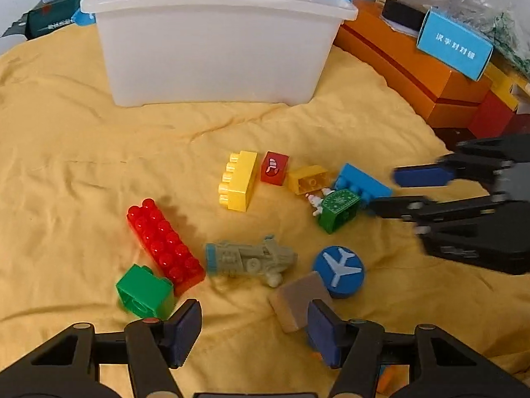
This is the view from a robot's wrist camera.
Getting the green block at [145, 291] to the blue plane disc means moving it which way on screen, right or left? Right
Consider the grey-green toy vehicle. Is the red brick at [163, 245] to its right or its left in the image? Left
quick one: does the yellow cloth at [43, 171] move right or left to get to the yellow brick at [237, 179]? Right
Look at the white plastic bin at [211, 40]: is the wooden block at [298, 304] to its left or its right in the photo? Right
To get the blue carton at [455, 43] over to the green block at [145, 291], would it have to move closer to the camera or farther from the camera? Closer
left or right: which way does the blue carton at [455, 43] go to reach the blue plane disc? Left
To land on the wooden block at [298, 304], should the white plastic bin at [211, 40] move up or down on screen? Down
